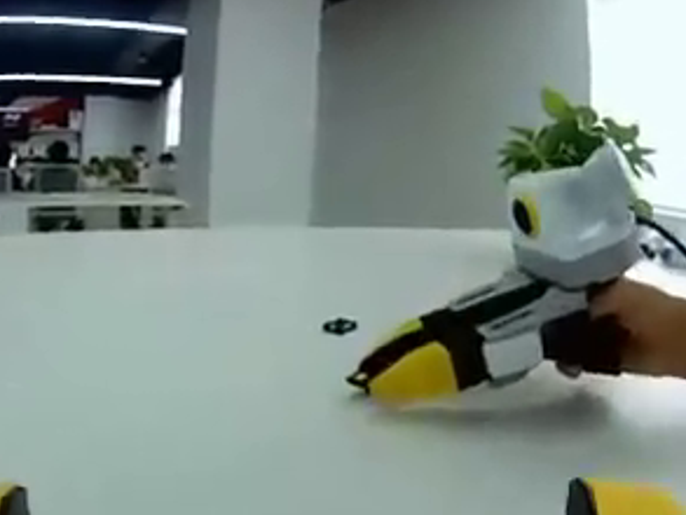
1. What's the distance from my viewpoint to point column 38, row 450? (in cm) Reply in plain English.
Maybe 20 centimeters.
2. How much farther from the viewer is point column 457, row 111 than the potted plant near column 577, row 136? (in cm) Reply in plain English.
Looks like 208 centimeters.
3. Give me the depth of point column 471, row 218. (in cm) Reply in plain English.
Estimated at 299 centimeters.
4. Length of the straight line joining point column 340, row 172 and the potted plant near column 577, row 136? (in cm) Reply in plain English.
About 323 centimeters, straight-line.
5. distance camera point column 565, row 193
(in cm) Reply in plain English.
I'd say 26 centimeters.
